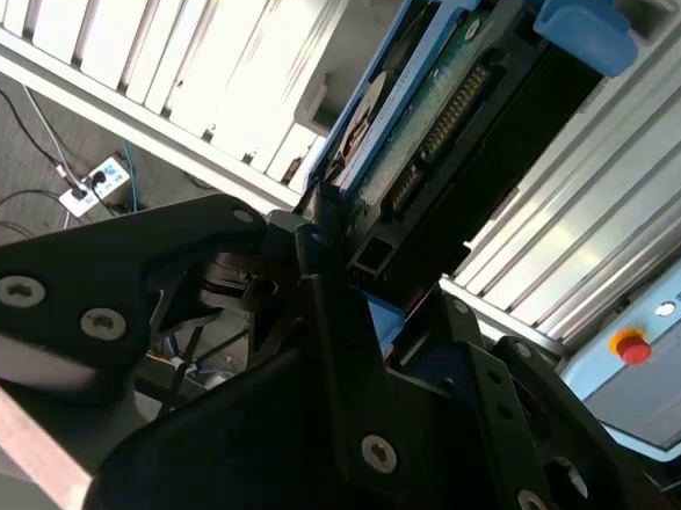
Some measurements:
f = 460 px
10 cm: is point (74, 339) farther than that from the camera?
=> no
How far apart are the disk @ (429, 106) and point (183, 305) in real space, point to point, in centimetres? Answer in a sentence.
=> The actual distance between the disk @ (429, 106) and point (183, 305) is close to 7.5 cm.
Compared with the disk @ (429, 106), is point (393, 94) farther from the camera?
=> yes
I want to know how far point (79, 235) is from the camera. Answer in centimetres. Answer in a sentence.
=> The distance from the camera to point (79, 235) is 8.0 cm.
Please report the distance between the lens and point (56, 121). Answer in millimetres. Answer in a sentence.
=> From where the picture was taken, point (56, 121) is about 1253 mm away.
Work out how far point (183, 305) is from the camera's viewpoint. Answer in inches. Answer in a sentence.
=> From the viewpoint of this photo, point (183, 305) is 4.0 in away.
